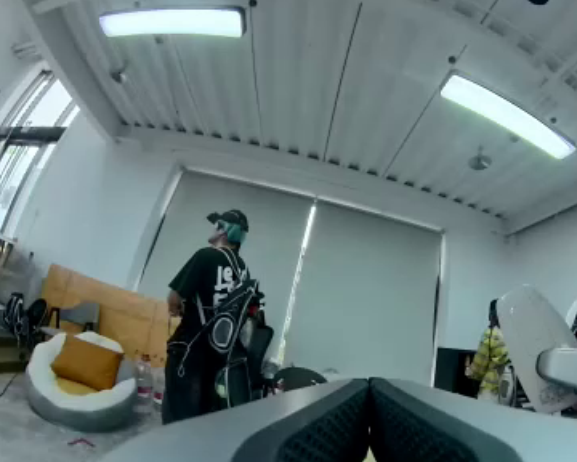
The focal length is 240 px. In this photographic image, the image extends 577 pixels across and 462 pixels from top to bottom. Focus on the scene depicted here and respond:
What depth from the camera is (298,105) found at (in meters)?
2.44

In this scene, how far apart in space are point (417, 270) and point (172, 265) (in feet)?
10.43

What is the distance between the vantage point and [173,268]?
10.051ft

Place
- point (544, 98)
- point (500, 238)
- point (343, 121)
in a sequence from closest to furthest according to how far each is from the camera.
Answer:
point (544, 98), point (343, 121), point (500, 238)

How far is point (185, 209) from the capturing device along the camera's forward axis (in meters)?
3.34

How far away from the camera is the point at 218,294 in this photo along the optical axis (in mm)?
1338

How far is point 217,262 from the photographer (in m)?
1.41

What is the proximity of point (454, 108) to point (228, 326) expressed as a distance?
245.8cm

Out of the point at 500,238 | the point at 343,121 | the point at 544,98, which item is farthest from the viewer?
the point at 500,238

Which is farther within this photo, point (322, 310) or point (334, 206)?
point (334, 206)

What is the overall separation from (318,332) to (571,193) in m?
3.66

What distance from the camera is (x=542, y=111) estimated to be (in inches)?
50.14

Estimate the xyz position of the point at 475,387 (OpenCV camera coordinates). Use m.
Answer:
(1.876, 1.675, 1.716)

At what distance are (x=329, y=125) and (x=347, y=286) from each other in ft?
6.18

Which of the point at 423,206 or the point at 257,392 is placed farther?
the point at 423,206

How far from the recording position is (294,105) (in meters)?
2.46

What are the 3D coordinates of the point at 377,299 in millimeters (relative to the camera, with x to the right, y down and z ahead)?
(1083, 855, 2803)

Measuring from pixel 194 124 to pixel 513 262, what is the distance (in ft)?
16.30

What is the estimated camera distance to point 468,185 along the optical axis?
8.308 feet

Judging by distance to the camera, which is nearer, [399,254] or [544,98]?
[544,98]

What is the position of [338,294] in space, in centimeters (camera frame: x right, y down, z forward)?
(59.2, 77.3, 285.4)

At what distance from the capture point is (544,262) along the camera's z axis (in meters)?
2.07

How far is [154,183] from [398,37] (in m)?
3.17
